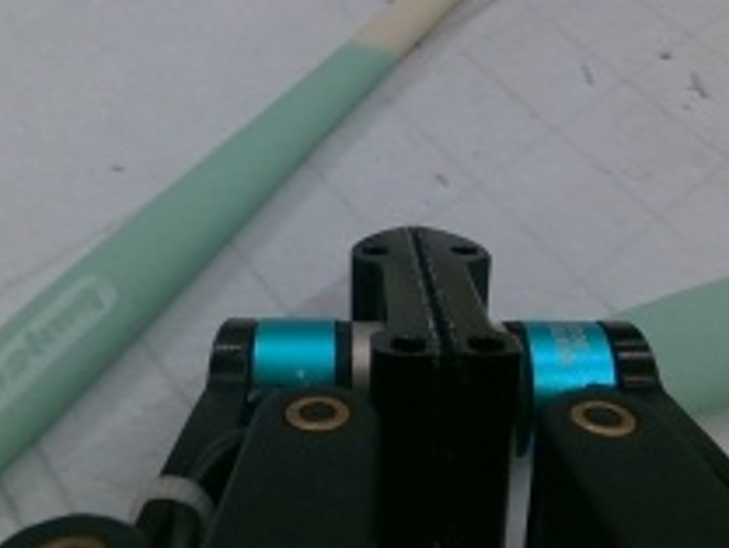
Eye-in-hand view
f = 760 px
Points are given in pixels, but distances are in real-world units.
How far off is point (155, 228) from point (472, 102)?
About 62 mm.
How far off is point (469, 22) from point (172, 431)?
About 97 mm.
How far off is point (270, 347) from point (636, 274)?
About 73 mm.
whats closer to the camera point (270, 347) or point (155, 228)
Point (270, 347).
What's the distance to point (472, 102) from the camera position?
About 139 mm.
